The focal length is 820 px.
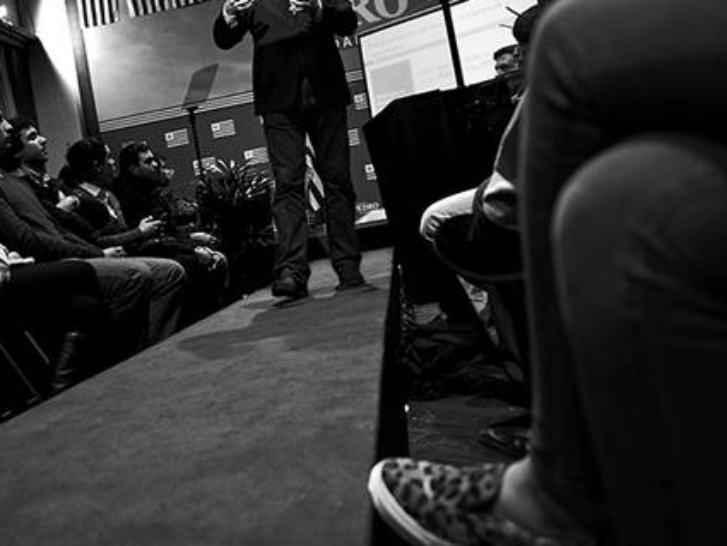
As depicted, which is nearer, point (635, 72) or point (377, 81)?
point (635, 72)

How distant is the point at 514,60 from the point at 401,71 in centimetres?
191

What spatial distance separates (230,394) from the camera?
1593 millimetres

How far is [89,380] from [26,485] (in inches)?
35.2

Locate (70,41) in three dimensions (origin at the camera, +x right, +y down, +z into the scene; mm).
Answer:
(-2816, -2225, 7609)

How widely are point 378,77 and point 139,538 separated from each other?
4.68 m

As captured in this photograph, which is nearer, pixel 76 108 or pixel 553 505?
pixel 553 505

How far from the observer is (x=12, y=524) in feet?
3.35

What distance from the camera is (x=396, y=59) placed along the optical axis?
203 inches

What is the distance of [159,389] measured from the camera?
5.79 ft

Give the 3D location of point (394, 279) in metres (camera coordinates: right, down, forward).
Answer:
(0.11, 0.02, 2.94)

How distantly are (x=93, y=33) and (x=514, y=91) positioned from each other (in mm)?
5818

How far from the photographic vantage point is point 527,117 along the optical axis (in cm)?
56

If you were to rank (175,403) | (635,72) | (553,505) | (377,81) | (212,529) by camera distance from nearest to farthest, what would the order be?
(635,72), (553,505), (212,529), (175,403), (377,81)

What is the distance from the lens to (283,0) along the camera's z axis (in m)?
2.93

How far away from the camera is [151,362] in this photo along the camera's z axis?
217cm

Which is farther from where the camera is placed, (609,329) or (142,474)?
(142,474)

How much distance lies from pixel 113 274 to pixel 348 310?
993mm

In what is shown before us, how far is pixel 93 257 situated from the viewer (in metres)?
3.19

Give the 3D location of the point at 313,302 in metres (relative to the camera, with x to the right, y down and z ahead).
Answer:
(-0.17, 0.10, 2.87)

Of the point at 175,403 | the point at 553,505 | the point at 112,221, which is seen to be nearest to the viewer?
the point at 553,505

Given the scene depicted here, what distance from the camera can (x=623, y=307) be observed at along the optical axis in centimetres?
50

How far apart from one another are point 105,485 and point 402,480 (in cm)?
53
